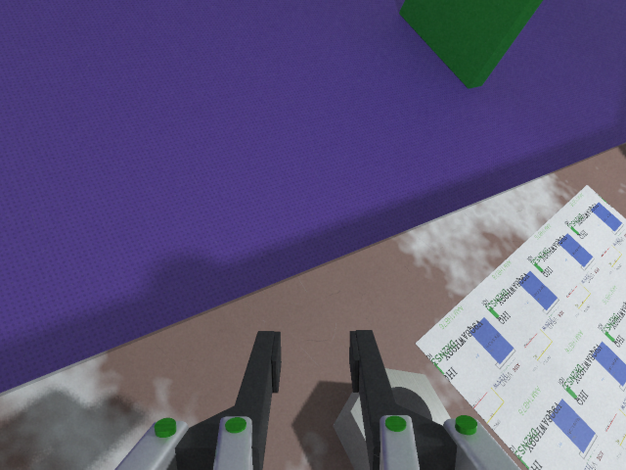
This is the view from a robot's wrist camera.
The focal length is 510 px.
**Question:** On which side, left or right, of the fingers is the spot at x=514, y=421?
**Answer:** right

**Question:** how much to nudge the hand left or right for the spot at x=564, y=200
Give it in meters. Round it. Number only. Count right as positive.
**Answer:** +0.17

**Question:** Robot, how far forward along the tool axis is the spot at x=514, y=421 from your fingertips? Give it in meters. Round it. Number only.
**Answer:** 0.06

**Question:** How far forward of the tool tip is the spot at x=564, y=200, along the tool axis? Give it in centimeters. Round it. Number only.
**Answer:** 20

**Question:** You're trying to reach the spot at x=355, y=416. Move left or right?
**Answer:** right

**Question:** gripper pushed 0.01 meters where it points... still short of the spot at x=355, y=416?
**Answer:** yes

